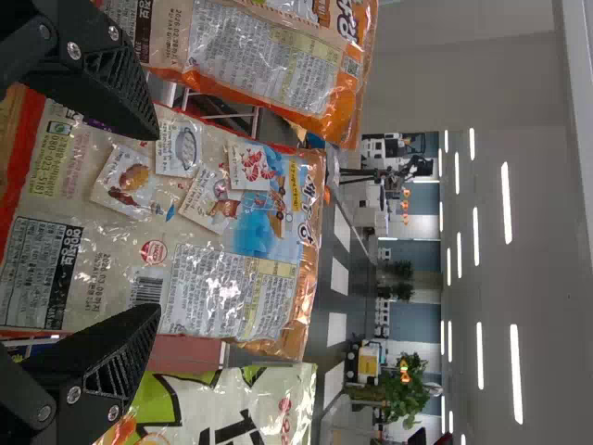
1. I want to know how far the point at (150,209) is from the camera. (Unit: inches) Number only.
8.6
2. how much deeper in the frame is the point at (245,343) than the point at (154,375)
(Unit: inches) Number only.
1.5
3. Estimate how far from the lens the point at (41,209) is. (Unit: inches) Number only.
7.7
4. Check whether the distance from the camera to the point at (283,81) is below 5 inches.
No.
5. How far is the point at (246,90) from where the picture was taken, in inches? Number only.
11.0
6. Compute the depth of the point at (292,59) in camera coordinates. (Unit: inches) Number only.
10.9
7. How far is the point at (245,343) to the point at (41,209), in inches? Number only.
5.8
